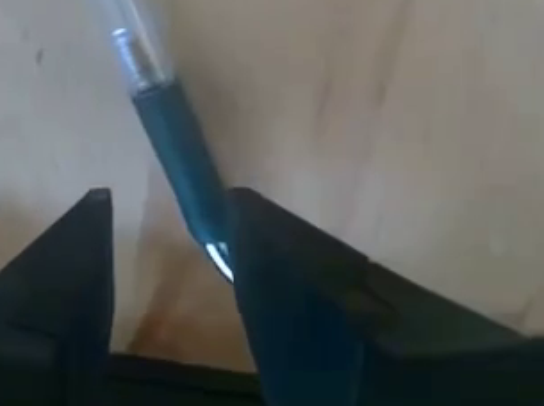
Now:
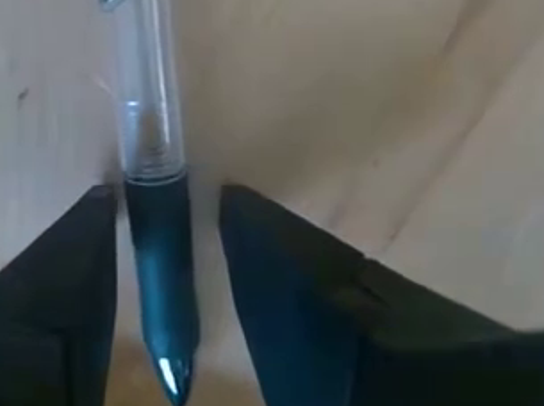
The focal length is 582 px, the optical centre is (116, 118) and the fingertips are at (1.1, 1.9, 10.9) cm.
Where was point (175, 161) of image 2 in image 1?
[166, 72]
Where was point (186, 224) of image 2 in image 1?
[195, 129]
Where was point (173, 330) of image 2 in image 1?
[210, 220]
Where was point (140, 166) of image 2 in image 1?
[138, 82]
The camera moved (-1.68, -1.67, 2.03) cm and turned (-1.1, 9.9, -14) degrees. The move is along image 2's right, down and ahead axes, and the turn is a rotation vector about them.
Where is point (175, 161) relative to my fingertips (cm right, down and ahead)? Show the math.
Match in image 1: (166, 72)
Lens distortion: small
Corrected for the turn = (166, 72) rotated by (1.1, -9.9, 14) degrees = (77, 62)
Shift in y = 62 - 161 = -99 px
Pixels from centre = 62 - 118 = -56 px
Depth = (focal length × move down - pixels from centre × move ahead) / shift = (582 × (-1.67) - (-56) × 2.03) / (-99) = (-971.94 - (-113.68)) / (-99) = -858.26 / (-99) = 8.7 cm
Right of the camera = (x - centre x) × depth / focal length = (175 - 116) × 8.7 / 582 = 0.9 cm
Down from the camera = (y - centre y) × depth / focal length = (161 - 118) × 8.7 / 582 = 0.6 cm
Offset = (right, down, depth) - fingertips = (0.9, 0.6, 8.7) - (1.1, 1.9, 10.9) = (-0.2, -1.3, -2.2) cm
If I closed now, would that point be between the fingertips? no
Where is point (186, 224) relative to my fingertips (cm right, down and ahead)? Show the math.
Match in image 1: (195, 129)
Lens distortion: small
Corrected for the turn = (195, 129) rotated by (1.1, -9.9, 14) degrees = (91, 124)
Shift in y = 124 - 224 = -100 px
Pixels from centre = 124 - 118 = 6 px
Depth = (focal length × move down - pixels from centre × move ahead) / shift = (582 × (-1.67) - 6 × 2.03) / (-100) = (-971.94 - 12.18) / (-100) = -984.12 / (-100) = 9.8 cm
Right of the camera = (x - centre x) × depth / focal length = (186 - 116) × 9.8 / 582 = 1.2 cm
Down from the camera = (y - centre y) × depth / focal length = (224 - 118) × 9.8 / 582 = 1.8 cm
Offset = (right, down, depth) - fingertips = (1.2, 1.8, 9.8) - (1.1, 1.9, 10.9) = (0.1, -0.1, -1.1) cm
If I closed now, would that point be between the fingertips? yes
